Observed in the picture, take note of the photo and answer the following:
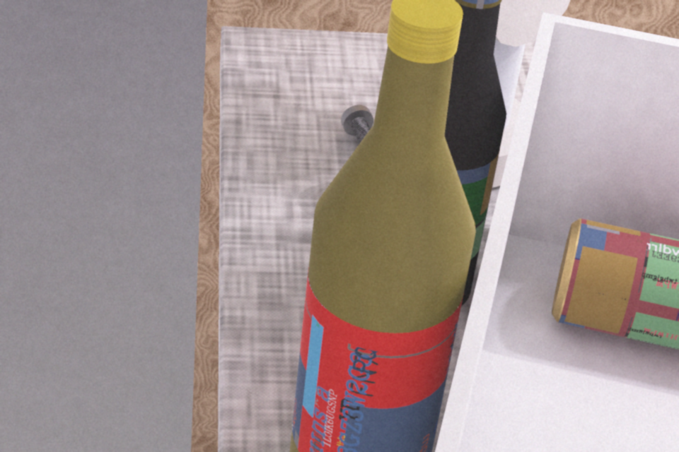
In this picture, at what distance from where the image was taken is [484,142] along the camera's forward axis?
806 mm

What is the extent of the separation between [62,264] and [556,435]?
4.295 feet

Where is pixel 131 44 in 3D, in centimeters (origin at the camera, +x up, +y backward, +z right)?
(31.8, -246.6, -36.3)

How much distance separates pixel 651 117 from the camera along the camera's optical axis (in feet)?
2.853

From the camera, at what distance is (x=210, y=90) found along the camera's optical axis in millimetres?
1402

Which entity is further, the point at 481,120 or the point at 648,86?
the point at 648,86

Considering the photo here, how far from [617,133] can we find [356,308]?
0.302 meters

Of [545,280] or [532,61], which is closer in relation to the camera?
[532,61]

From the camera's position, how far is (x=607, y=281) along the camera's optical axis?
0.841 m

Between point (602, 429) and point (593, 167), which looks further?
point (593, 167)

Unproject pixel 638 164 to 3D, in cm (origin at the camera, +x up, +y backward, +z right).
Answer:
(3.9, -89.3, 18.9)

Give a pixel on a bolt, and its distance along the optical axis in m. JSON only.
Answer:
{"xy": [357, 121], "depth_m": 1.014}

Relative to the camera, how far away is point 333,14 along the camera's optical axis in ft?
4.444

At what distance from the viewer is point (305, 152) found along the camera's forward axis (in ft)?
3.300

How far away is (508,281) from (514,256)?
2.7 centimetres

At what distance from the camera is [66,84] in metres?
2.355

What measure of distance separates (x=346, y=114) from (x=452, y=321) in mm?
366

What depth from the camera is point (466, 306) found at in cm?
89.6
